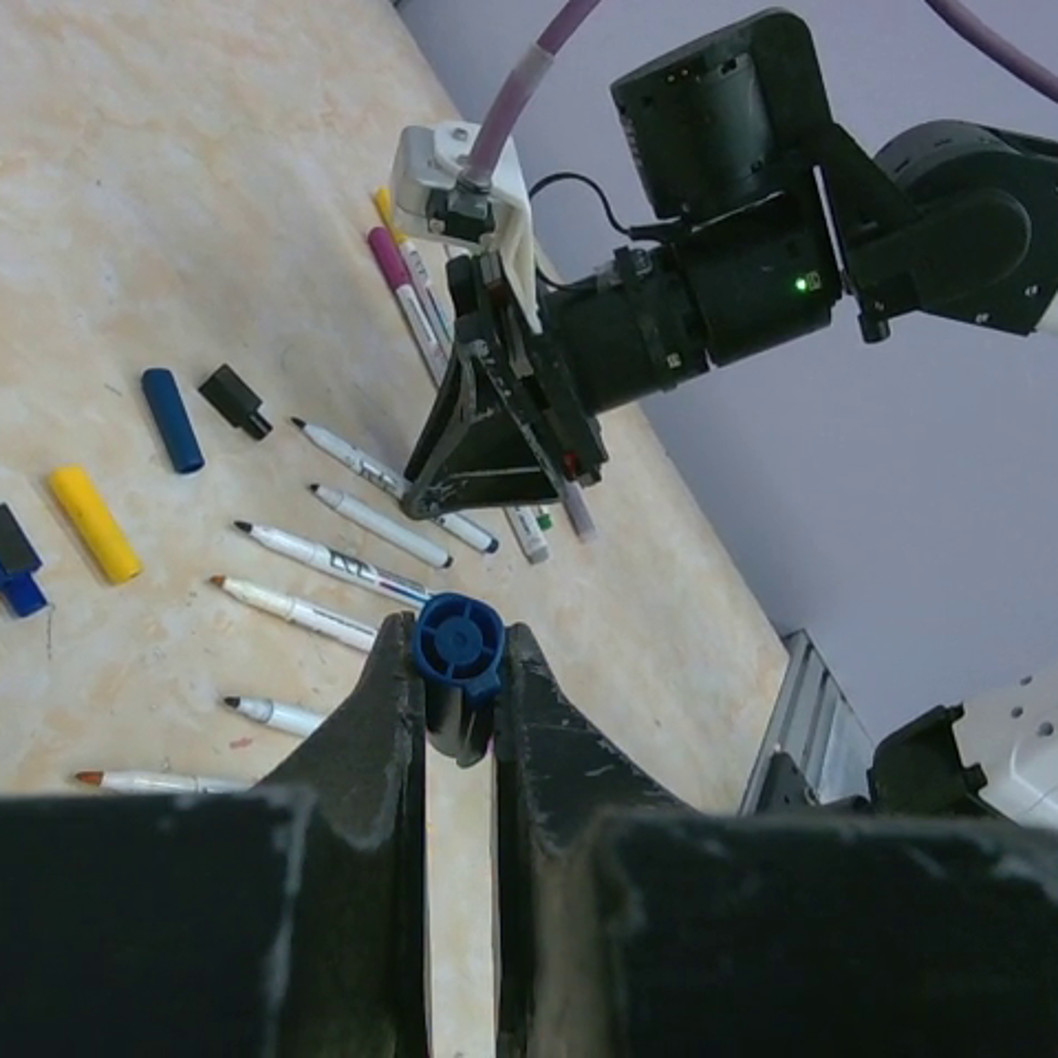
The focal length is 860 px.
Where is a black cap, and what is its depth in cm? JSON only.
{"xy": [228, 395], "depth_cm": 35.7}
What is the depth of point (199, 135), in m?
0.446
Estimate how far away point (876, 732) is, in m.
0.810
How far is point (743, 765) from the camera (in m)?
0.593
